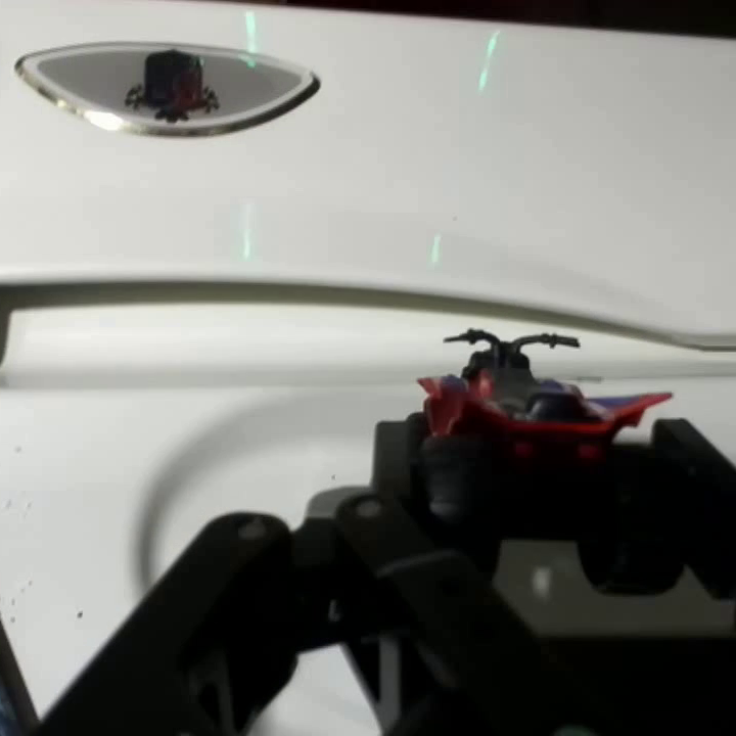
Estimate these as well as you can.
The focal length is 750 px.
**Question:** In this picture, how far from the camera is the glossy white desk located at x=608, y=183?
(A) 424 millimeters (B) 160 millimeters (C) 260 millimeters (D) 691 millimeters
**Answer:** C

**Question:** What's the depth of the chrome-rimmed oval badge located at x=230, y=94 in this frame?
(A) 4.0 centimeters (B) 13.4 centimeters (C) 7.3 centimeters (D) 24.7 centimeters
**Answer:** D

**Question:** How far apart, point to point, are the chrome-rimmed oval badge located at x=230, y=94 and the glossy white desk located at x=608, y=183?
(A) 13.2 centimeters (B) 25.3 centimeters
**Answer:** A

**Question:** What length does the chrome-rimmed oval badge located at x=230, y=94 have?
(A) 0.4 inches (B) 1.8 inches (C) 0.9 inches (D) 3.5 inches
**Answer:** D

